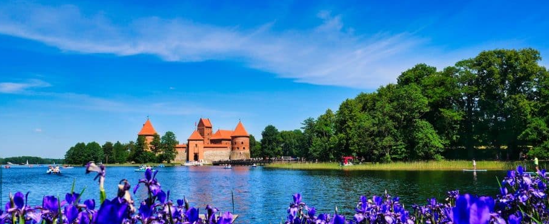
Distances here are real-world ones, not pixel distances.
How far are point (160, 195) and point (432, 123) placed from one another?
49281 mm

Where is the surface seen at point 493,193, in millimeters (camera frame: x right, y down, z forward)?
(9447, 3519, 16604)

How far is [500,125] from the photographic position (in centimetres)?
4079

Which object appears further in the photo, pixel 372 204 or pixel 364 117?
pixel 364 117

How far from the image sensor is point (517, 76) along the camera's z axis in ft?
124

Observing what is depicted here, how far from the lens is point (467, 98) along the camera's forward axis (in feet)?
142

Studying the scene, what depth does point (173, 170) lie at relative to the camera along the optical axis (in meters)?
63.8

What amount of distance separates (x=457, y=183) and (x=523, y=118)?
19979 mm

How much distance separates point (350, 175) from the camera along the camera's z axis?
109 feet

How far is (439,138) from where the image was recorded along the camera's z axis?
1672 inches

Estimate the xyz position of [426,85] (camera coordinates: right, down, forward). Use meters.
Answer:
(17.86, -3.16, 45.33)

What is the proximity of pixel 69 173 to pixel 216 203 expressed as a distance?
49.0 metres

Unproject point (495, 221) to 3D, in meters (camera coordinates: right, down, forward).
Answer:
(1.34, 0.66, 2.33)

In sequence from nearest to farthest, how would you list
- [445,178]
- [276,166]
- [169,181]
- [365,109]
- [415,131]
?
[445,178] < [169,181] < [415,131] < [365,109] < [276,166]

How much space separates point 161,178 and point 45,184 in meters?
10.5

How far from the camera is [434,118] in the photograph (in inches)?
1819

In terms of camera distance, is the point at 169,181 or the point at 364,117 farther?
the point at 364,117

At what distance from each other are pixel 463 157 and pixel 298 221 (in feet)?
158

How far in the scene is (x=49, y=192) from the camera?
72.4 ft

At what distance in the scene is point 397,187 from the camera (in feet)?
69.9

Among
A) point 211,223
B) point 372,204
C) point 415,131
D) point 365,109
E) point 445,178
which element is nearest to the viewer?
point 211,223

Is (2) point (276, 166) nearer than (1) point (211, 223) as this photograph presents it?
No

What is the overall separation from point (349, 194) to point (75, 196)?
1790 centimetres
